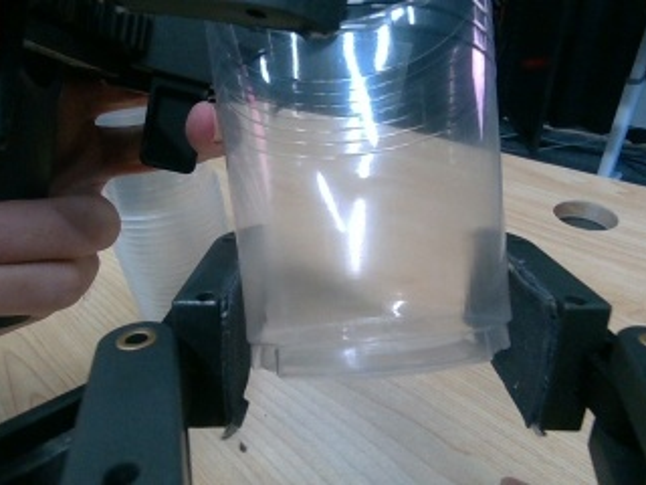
### Estimate how far the cup at (362, 192) lies from point (79, 150) in the physical scene. [inches] Leave out the unit.
4.6

### When you look at this picture and think about how far things are from the camera, which would you say is nearer, point (271, 382) or the cup at (362, 192)?
cup at (362, 192)

### What is the depth value of point (79, 150) in inches? Leave out the unit.
5.8

